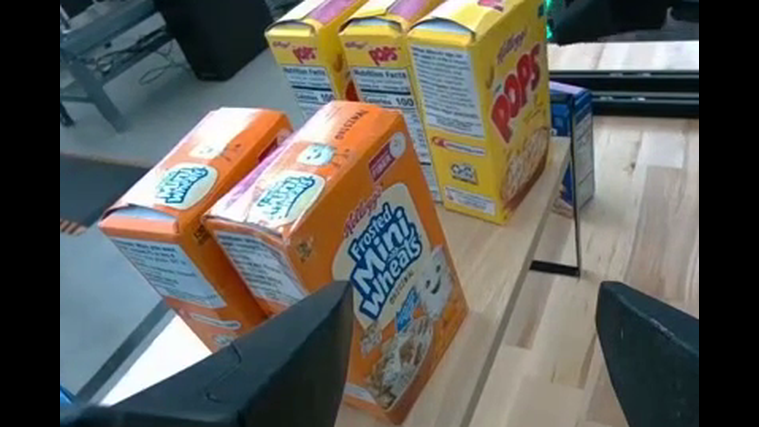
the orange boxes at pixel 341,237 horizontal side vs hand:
left
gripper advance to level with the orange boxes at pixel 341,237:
0.07 meters
